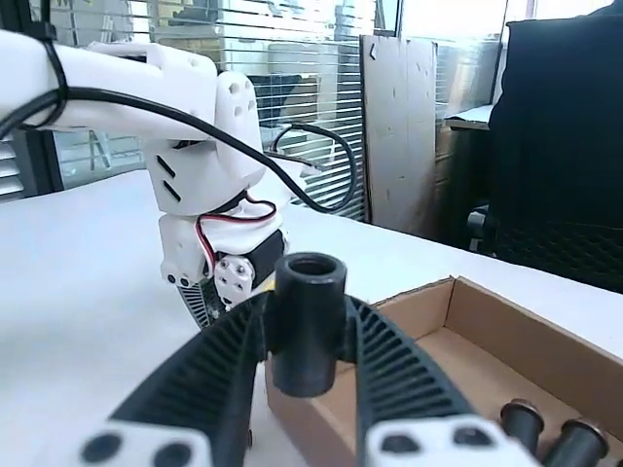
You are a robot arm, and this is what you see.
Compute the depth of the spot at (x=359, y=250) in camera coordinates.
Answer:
around 45.1 centimeters
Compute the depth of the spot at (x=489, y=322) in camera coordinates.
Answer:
around 29.3 centimeters
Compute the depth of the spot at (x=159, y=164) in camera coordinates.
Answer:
around 22.8 centimeters
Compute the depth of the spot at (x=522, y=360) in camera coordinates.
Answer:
around 27.7 centimeters
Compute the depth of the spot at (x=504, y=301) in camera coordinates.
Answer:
around 28.4 centimeters
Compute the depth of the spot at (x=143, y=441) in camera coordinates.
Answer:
around 7.2 centimeters
